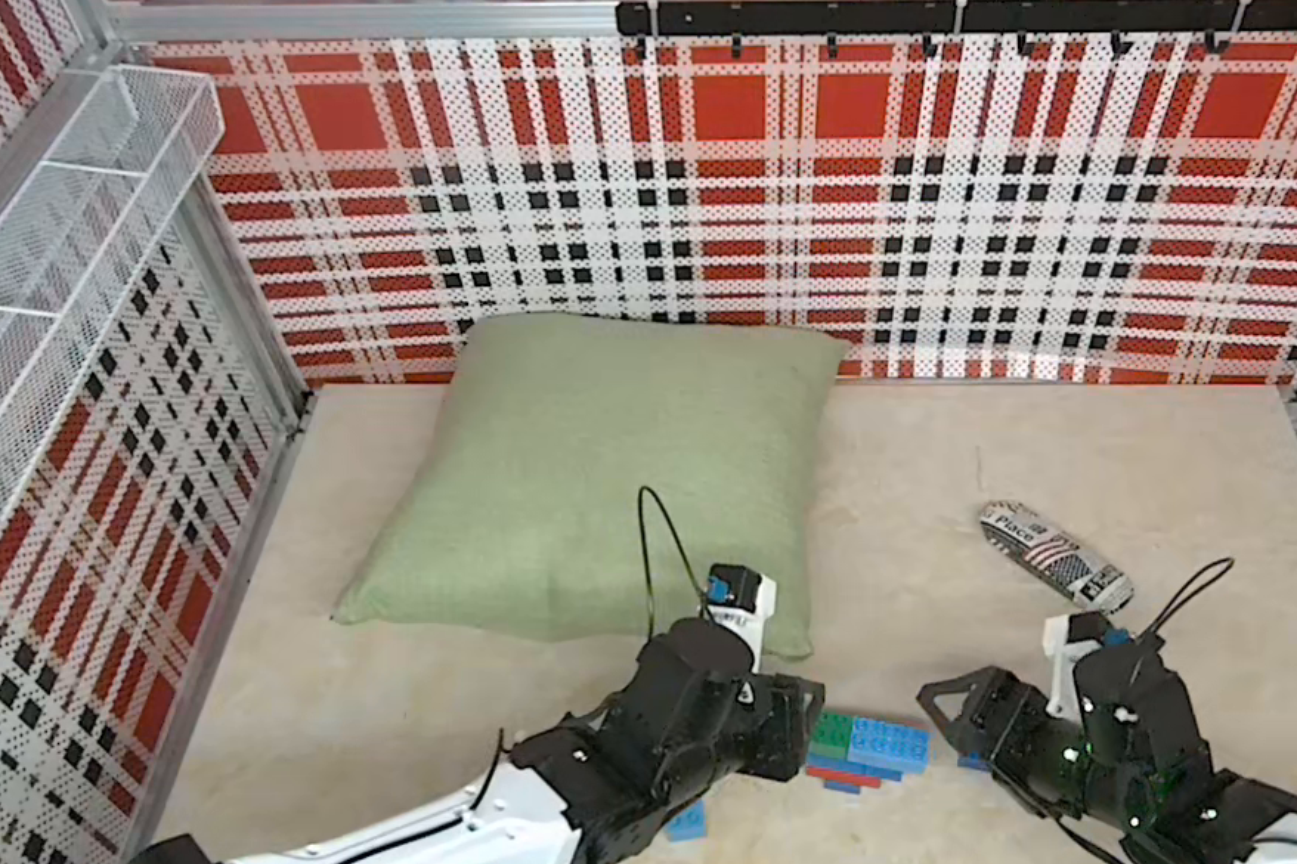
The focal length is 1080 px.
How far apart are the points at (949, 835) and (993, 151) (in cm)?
64.3
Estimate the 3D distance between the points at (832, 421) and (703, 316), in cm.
19.6
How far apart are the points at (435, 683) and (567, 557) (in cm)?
18.8
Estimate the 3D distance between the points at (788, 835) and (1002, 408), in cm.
57.3
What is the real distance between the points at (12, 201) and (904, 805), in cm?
82.4
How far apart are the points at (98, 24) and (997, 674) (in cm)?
89.9
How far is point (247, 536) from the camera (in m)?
1.17
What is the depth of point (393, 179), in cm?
106.6
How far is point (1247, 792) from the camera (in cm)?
65.0
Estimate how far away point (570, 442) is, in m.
1.00
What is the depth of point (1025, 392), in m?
1.28
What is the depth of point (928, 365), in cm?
127.9
